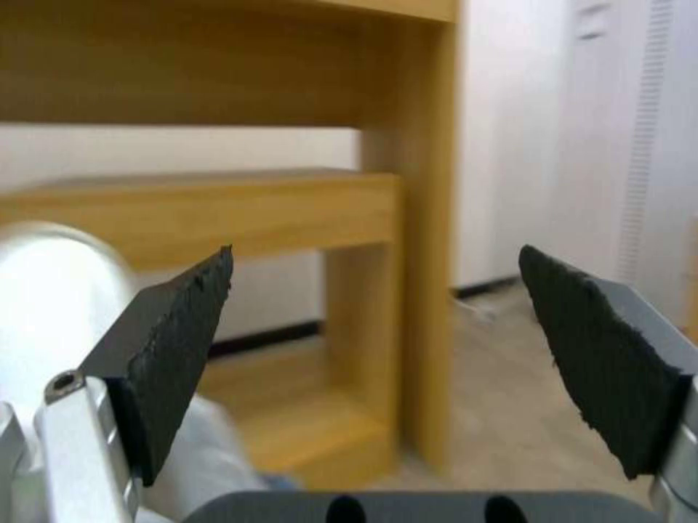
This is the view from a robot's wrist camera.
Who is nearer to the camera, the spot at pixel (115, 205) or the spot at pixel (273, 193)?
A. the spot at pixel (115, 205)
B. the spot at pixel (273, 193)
A
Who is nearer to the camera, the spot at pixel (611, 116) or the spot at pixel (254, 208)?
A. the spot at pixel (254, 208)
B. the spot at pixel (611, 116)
A
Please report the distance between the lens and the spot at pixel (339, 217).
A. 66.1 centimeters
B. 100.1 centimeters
A
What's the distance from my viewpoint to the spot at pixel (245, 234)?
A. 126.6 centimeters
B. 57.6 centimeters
B
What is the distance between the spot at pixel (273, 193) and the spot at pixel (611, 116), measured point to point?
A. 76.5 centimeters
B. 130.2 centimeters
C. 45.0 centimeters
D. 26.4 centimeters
B
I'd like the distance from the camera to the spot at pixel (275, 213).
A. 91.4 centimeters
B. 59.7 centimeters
B
